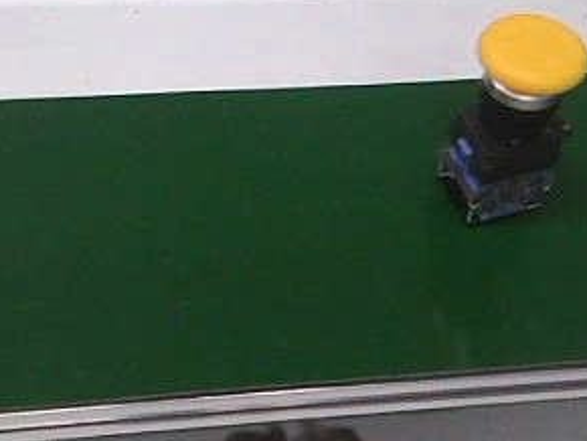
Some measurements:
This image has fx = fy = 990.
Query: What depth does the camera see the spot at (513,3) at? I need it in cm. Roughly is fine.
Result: 59 cm
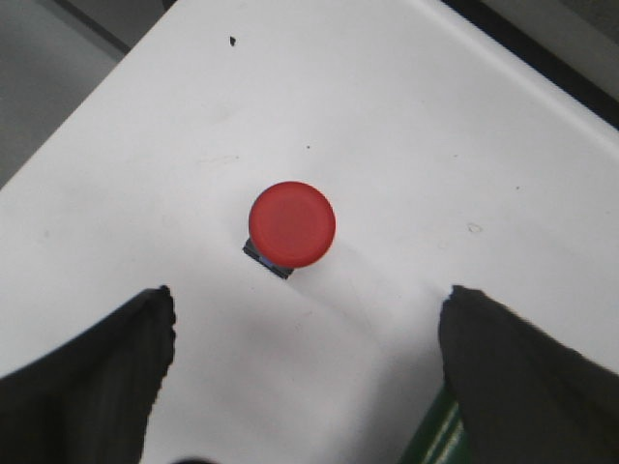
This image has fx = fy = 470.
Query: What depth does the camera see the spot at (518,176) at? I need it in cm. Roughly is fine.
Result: 30 cm
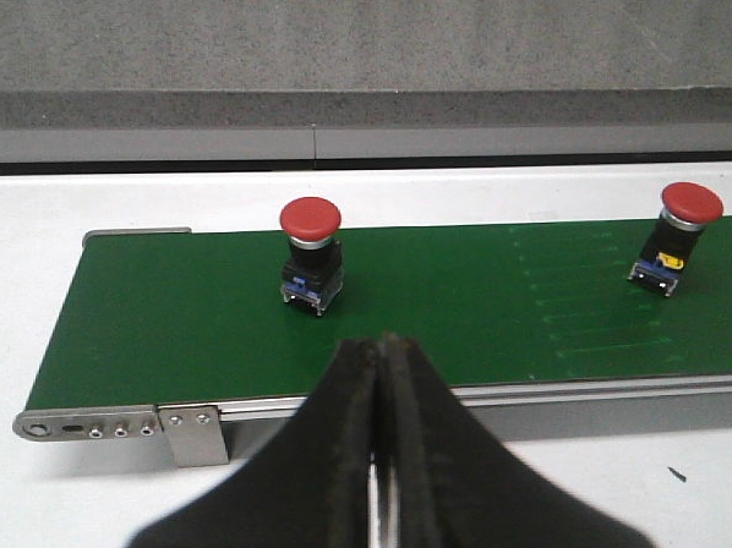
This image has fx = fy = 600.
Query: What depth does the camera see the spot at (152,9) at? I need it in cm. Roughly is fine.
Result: 66 cm
